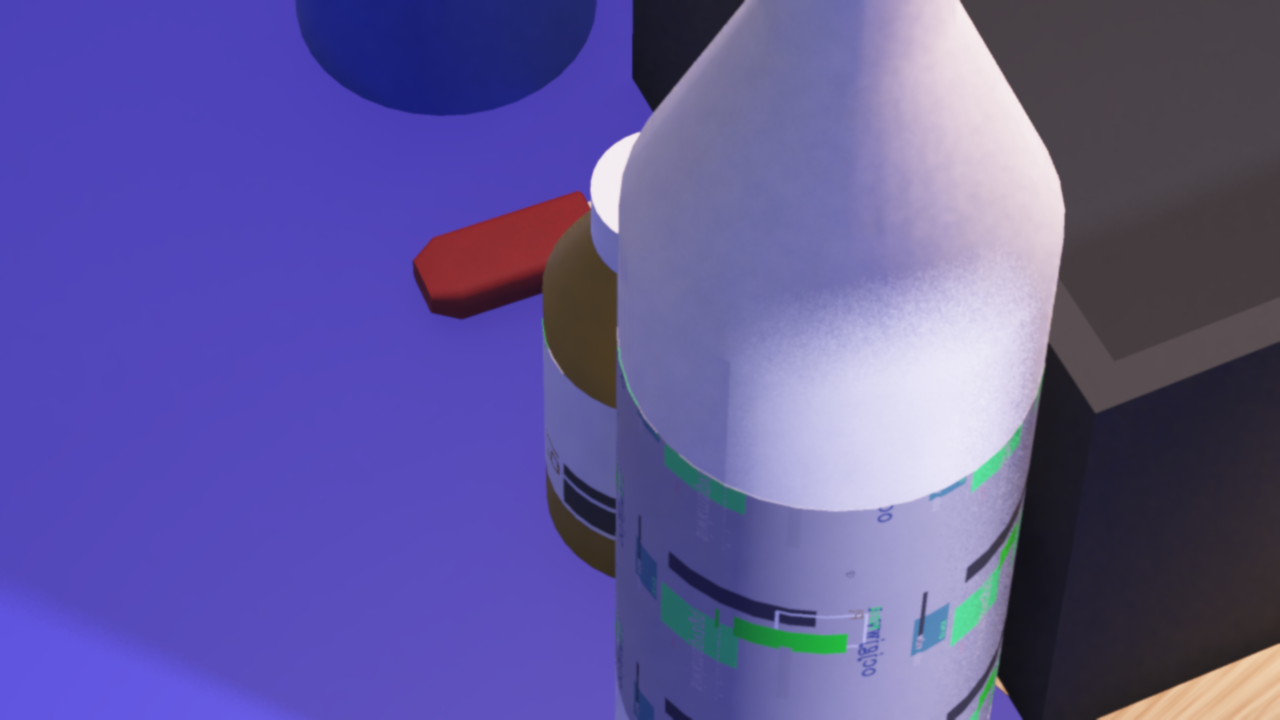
Input: Does the camera see the spot at pixel 57,546 at a greater distance than the spot at pixel 1210,388? (Y/N)
Output: Y
Input: depth from camera for the spot at pixel 230,204
Measure in mm.
Output: 912
Input: Camera-to-spot at pixel 346,651 range (mm)?
Output: 842
Input: From the camera, how far is the spot at pixel 340,473 (mm)?
Output: 869
Input: How far does the spot at pixel 621,669 lie from the point of view of this shot (mm)?
Output: 780
Input: Does the spot at pixel 556,502 fall at a range of less than 370 millimetres from the camera? (Y/N)
Output: N
Input: dist the spot at pixel 340,473 to the spot at pixel 346,651 (mm)?
Output: 46
Input: Please determine how far apart the spot at pixel 1210,388 and the spot at pixel 230,204 are. Measure in mm.
Output: 265
